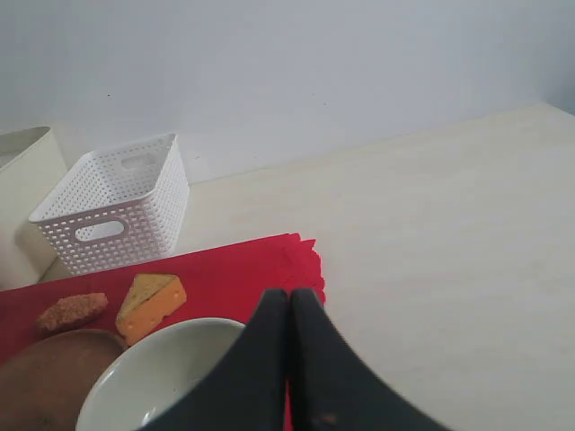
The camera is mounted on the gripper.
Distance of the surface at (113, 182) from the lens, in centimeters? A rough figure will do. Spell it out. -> sixty-nine centimetres
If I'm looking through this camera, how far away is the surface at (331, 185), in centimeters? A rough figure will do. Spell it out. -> fifty-nine centimetres
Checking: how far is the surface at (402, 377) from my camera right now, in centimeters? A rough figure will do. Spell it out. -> thirty-two centimetres
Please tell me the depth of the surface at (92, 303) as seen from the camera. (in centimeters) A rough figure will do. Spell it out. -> forty-five centimetres
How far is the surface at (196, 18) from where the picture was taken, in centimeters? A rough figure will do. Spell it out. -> sixty centimetres
